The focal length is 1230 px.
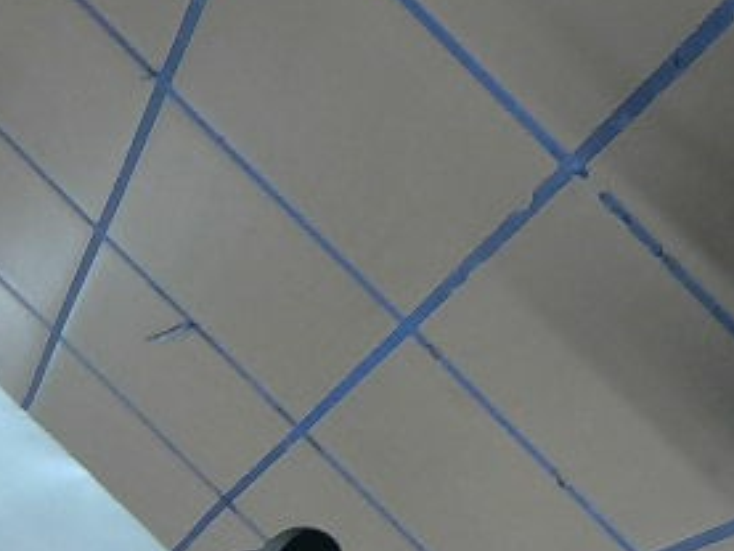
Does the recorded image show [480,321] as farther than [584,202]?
Yes

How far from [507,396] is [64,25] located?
1.321 feet

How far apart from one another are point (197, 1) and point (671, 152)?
1.076 ft

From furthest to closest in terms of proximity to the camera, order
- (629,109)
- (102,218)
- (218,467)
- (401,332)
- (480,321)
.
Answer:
1. (218,467)
2. (102,218)
3. (401,332)
4. (480,321)
5. (629,109)

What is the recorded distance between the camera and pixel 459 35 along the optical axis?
65.9 cm

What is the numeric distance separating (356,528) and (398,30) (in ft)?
1.82

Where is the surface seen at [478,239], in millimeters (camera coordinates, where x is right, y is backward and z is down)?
(68, -754, -22)

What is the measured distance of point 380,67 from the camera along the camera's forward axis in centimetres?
71.6

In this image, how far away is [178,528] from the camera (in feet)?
4.48

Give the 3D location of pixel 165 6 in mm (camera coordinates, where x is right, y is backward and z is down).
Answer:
(-127, -809, -172)

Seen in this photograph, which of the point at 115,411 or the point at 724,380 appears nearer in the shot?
the point at 724,380

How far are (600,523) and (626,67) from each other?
0.39 meters

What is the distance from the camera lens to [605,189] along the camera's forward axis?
2.160ft

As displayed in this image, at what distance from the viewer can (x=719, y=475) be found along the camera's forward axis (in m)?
0.74

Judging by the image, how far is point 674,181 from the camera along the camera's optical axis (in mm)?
622

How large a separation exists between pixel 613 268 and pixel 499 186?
0.08 metres

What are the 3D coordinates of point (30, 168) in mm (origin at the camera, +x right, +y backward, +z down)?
(-274, -1062, -89)

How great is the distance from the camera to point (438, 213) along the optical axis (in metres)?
0.76

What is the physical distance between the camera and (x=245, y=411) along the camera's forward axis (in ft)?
3.61

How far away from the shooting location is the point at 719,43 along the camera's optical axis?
554 mm

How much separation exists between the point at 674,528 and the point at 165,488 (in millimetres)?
664

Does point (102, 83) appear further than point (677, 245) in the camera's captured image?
Yes

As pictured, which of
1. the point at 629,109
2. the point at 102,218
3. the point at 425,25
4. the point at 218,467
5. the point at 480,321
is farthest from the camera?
the point at 218,467
